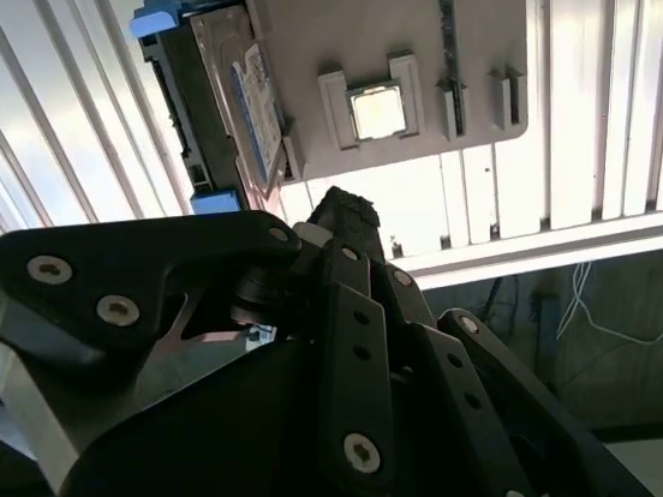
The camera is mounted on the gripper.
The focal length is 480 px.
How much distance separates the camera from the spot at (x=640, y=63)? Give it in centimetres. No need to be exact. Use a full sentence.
The spot at (x=640, y=63) sits 32 cm from the camera.
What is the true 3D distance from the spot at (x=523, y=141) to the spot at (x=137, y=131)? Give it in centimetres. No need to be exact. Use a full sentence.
The actual distance between the spot at (x=523, y=141) and the spot at (x=137, y=131) is close to 29 cm.
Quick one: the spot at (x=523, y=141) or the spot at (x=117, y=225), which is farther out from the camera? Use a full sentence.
Of the spot at (x=117, y=225) and the spot at (x=523, y=141), the camera is farther from the spot at (x=523, y=141).
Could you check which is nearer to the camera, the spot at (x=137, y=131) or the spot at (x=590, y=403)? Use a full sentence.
Between the spot at (x=137, y=131) and the spot at (x=590, y=403), the one more in the foreground is the spot at (x=137, y=131).
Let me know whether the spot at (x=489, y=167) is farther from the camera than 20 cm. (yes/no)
yes
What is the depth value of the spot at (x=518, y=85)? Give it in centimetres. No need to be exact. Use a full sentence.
The image puts the spot at (x=518, y=85) at a depth of 30 cm.
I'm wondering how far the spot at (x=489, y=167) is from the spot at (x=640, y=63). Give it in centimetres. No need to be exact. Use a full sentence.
The distance from the spot at (x=640, y=63) to the spot at (x=489, y=167) is 12 cm.
